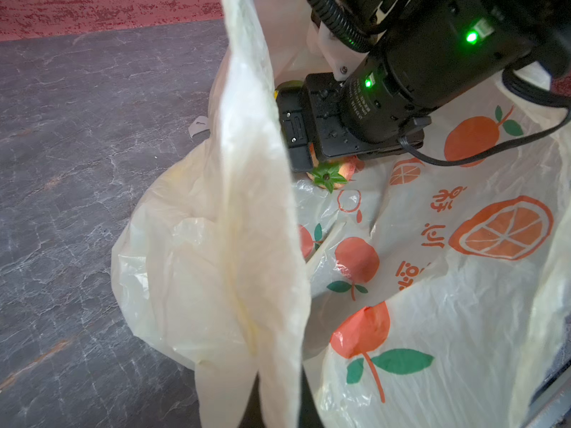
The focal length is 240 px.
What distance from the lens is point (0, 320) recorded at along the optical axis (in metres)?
0.186

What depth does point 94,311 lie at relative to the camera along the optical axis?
19.6cm

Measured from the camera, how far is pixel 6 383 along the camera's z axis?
0.547ft

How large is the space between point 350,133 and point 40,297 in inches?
11.24

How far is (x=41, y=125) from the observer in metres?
0.301

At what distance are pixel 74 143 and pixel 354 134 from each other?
1.091 feet

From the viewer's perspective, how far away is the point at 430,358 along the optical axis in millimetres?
131

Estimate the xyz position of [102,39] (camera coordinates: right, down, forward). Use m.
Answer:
(-0.330, -0.295, 0.424)

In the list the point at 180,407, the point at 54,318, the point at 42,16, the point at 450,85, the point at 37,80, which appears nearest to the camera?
the point at 450,85

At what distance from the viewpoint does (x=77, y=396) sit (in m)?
0.167

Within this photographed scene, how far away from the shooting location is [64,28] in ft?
1.440

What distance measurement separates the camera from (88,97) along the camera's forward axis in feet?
1.108

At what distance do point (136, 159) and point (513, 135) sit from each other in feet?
1.152

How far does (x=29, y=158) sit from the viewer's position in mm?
272

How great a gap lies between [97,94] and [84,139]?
0.092 meters

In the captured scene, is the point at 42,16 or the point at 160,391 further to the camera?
the point at 42,16

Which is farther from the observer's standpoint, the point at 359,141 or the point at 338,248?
the point at 338,248

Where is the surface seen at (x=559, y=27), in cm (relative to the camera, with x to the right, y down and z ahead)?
(10.7, -6.9, 9.6)

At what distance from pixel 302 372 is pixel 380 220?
190 mm

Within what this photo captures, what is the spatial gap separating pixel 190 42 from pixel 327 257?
45.7 centimetres

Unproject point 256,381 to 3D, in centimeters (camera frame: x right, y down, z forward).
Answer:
(-0.9, 4.6, 7.1)

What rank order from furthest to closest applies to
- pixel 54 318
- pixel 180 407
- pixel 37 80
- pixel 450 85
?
pixel 37 80 > pixel 54 318 > pixel 180 407 > pixel 450 85
